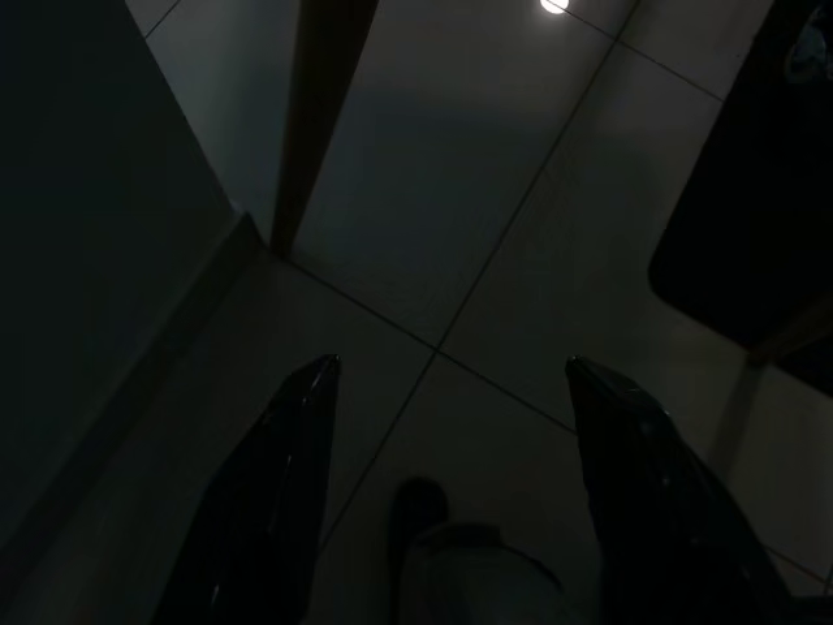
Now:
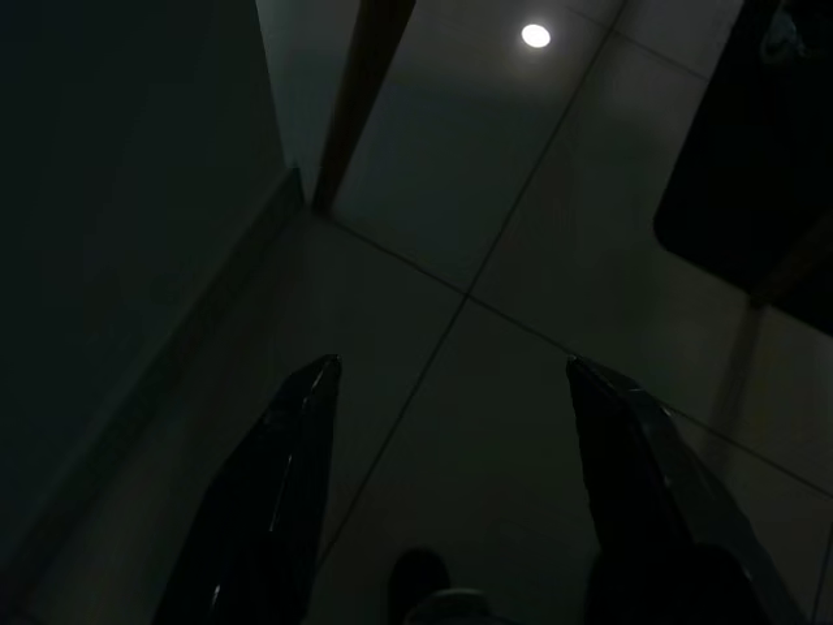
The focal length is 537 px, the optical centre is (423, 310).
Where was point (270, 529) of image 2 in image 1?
on the gripper
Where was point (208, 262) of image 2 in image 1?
[140, 329]
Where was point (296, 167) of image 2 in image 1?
[246, 212]
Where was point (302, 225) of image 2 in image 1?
[260, 267]
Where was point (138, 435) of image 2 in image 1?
[72, 504]
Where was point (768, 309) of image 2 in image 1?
[769, 368]
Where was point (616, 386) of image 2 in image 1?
on the gripper
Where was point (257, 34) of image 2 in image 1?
[169, 96]
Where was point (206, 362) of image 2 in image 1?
[149, 421]
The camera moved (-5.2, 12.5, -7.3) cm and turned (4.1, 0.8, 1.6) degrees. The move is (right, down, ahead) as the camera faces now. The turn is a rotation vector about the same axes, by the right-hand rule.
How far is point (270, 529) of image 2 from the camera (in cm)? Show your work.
Same point in image 1: it moves with the camera, so can't triangulate
Depth ~ 6.8 cm
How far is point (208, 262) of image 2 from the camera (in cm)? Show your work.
Same point in image 1: (140, 329)
Lens distortion: small
Without the rotation = (140, 329) rotated by (-4.1, -0.8, -1.6) degrees = (130, 376)
Disparity in y = 376 - 262 = 114 px
Pixels from centre = 376 - 310 = 66 px
Depth = (focal length * move down - pixels from centre * move ahead) / disparity = (537 * 12.5 - 66 * (-7.3)) / 114 = (6712.5 - (-481.8)) / 114 = 7194.3 / 114 = 63.1 cm
